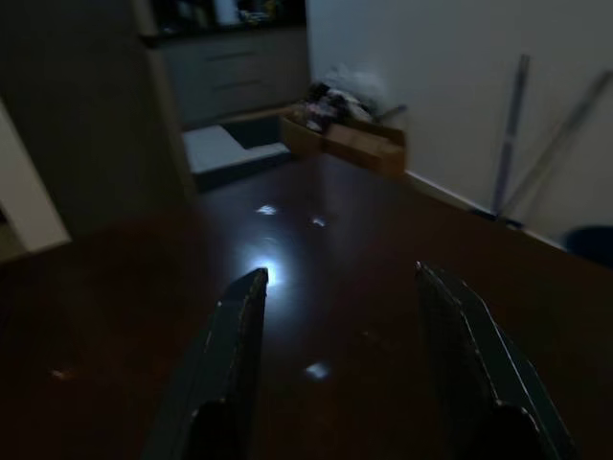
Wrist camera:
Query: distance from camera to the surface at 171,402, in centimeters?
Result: 6.8 cm.
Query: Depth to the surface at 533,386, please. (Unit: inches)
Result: The surface at 533,386 sits about 2.7 in away.
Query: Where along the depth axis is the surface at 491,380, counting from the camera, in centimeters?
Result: Roughly 6.9 cm from the viewpoint.
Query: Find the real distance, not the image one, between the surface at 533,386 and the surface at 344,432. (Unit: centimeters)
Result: Looks like 22.6 cm.
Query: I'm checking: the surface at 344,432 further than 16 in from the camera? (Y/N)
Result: N
